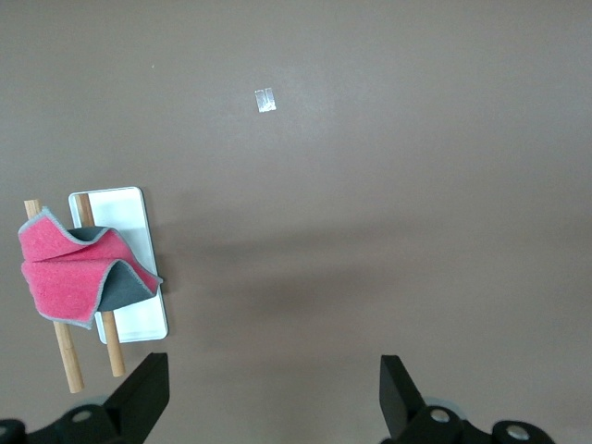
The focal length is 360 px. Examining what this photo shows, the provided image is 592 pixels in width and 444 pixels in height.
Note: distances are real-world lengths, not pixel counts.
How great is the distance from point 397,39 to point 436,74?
73 millimetres

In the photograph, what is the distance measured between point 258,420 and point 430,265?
384 millimetres

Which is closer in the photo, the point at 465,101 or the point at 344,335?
the point at 465,101

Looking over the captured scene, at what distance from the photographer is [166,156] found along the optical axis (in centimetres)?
51.8

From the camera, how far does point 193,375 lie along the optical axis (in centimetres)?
58.5

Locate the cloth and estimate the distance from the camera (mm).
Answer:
[78, 273], 408 mm

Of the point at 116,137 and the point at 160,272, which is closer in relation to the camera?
the point at 116,137

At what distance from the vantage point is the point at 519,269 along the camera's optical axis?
0.552 meters

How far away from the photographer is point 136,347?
57.5cm

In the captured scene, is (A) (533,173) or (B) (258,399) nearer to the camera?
(A) (533,173)

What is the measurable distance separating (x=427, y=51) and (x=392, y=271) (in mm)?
319

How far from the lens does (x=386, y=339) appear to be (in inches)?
22.59

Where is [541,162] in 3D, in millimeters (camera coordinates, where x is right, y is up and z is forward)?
(356, 93, 522)

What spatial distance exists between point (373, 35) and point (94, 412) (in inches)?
20.59

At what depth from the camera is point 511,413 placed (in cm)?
60.0

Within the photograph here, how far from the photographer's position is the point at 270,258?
1.797 ft

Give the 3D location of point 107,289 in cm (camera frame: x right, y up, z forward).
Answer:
(-23.9, -8.0, 44.5)

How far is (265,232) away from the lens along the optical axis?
1.772 ft
